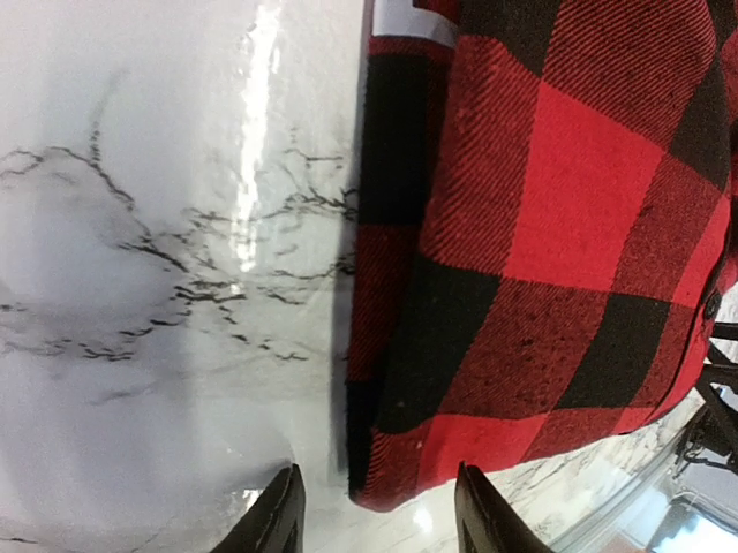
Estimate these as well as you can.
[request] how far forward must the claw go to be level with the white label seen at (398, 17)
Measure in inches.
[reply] 1.1 inches
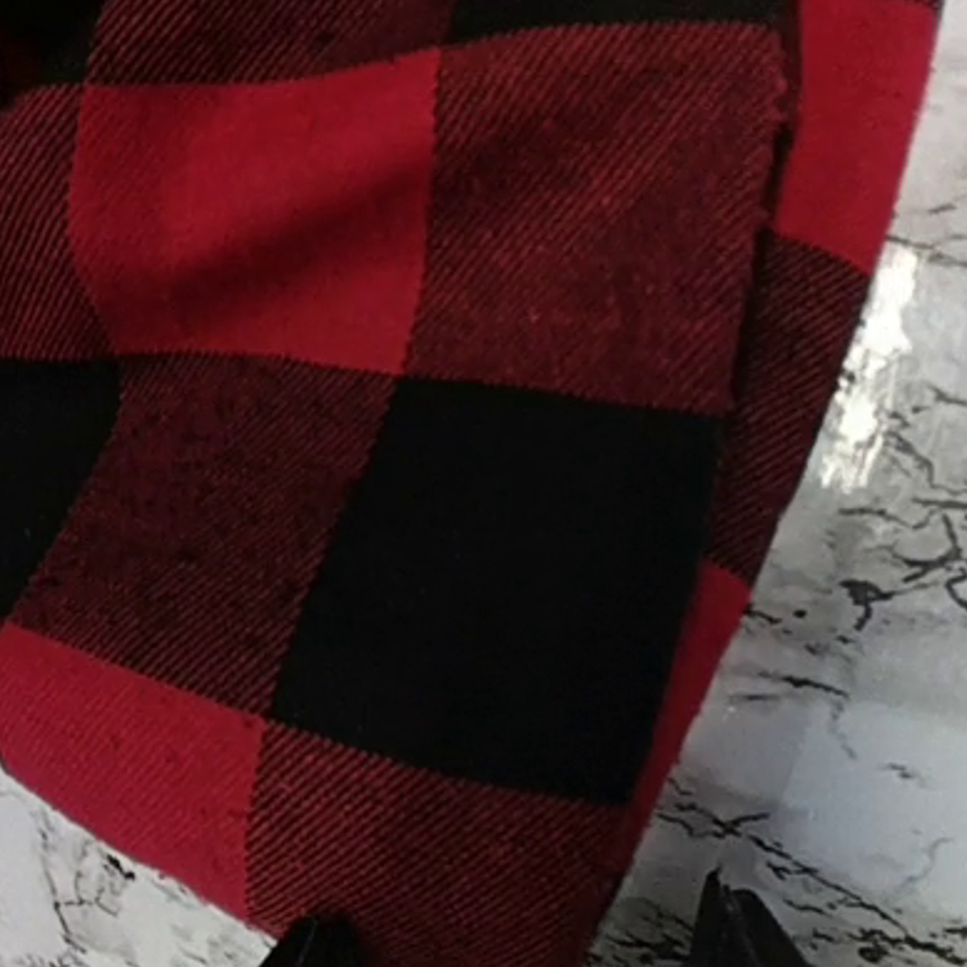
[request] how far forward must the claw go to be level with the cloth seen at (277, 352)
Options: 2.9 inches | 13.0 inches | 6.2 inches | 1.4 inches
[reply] 1.4 inches
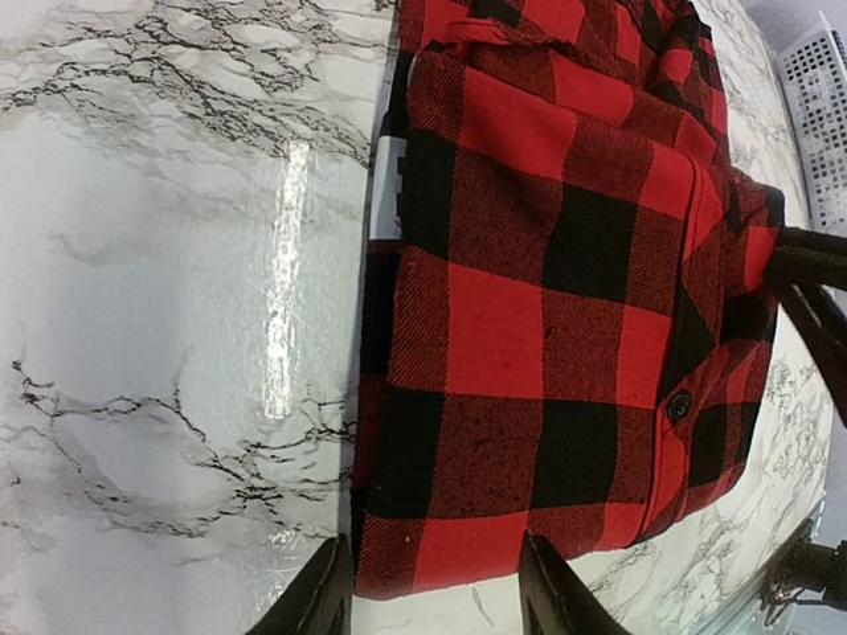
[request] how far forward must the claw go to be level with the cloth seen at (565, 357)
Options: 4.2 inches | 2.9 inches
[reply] 2.9 inches
